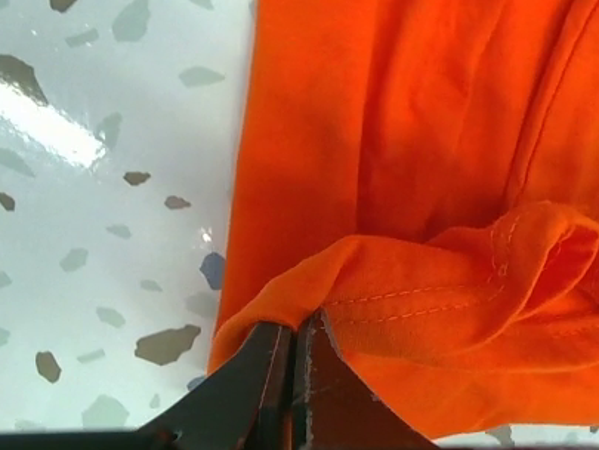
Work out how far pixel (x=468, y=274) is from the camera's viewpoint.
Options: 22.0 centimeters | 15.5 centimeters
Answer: 15.5 centimeters
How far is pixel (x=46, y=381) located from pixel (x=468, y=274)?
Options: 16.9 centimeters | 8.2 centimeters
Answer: 16.9 centimeters
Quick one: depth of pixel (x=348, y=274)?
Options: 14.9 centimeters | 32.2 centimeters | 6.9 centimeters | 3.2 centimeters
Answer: 14.9 centimeters
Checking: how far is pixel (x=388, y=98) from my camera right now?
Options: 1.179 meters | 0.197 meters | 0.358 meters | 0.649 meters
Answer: 0.197 meters
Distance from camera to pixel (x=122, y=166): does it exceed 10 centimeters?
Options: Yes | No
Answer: Yes
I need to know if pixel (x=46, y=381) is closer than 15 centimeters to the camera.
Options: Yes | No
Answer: No
